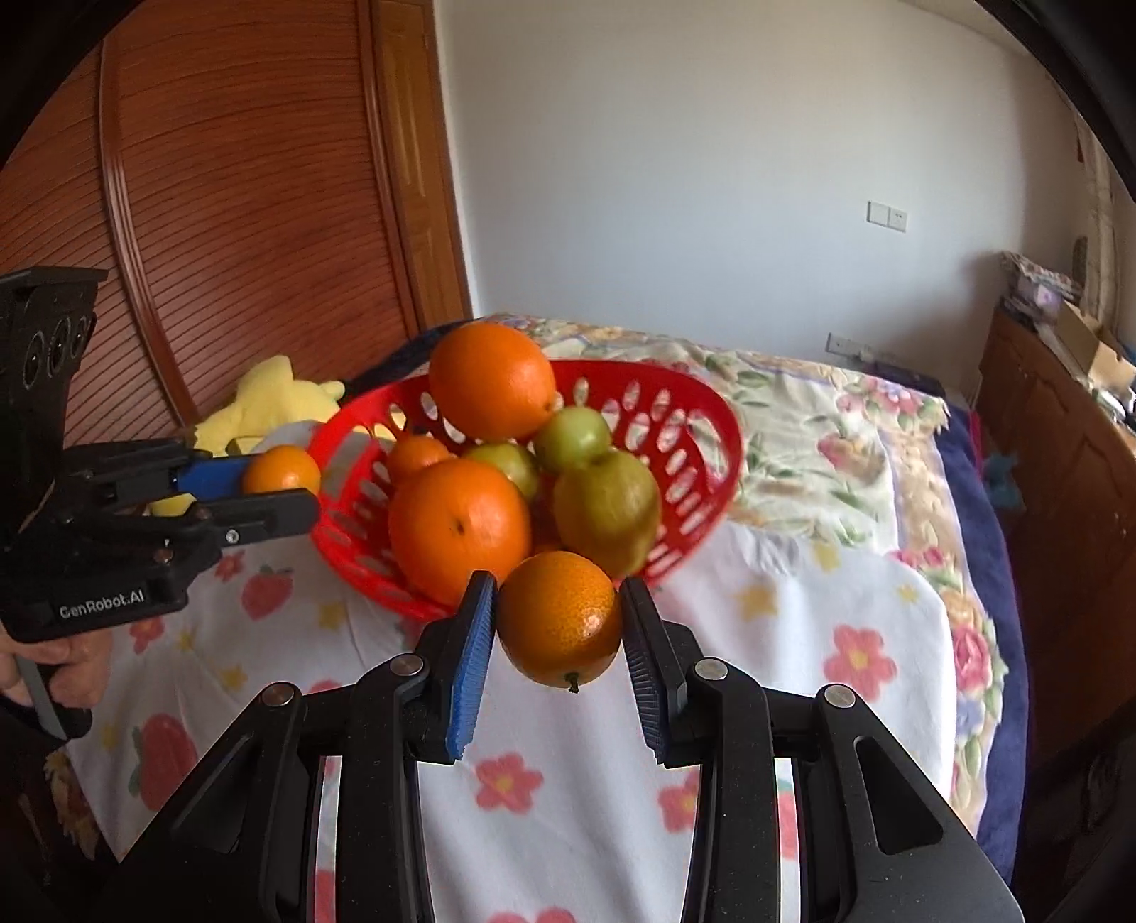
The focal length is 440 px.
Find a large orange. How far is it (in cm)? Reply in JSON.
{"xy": [490, 379], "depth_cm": 25.9}
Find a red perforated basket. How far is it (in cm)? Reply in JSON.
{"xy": [664, 414], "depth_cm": 28.8}
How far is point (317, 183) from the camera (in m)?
0.746
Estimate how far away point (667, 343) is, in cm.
111.8
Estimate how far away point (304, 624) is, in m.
0.254
